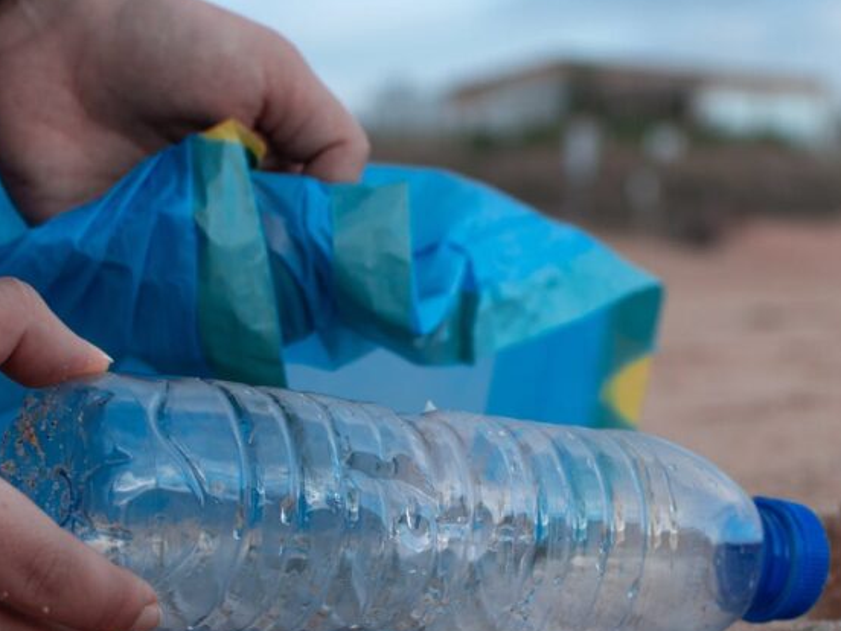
[request] camera to the clear plastic water bottle at (406, 522) distance pls
[reply] Seen from the camera, the clear plastic water bottle at (406, 522) lies at a depth of 568 mm.
[request] Work out how far the point at (378, 520) is from the camera's viewpoint.
[reply] The distance from the camera to the point at (378, 520) is 562 mm.
[request] What's the depth to the point at (124, 409)?
[reply] The distance from the camera to the point at (124, 409) is 535 mm.
[request] how far away is the point at (115, 121) from the camera in this shot
[reply] From the viewpoint of this photo, the point at (115, 121) is 608 mm away.
[request] I need to know if the point at (302, 419) is closer than 400 mm to the camera.
[reply] no
[request] Based on this photo, what's the distance between the point at (302, 419) and the clear plastic water bottle at (406, 522)?
[reply] The distance of the point at (302, 419) from the clear plastic water bottle at (406, 522) is about 36 mm.
